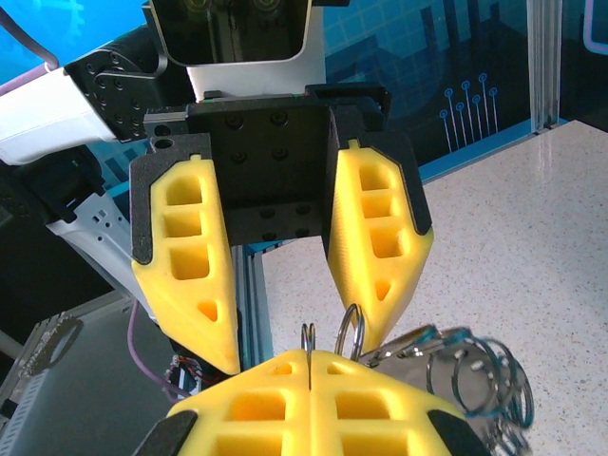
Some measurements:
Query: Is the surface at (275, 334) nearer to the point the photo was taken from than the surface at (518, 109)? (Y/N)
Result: Y
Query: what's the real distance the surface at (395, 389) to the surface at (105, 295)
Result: 100.4 cm
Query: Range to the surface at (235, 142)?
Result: 14.2 cm
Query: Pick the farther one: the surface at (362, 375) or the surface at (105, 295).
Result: the surface at (105, 295)
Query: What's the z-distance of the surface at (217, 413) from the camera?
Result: 6.3 cm
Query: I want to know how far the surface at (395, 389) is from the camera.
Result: 7.0 cm
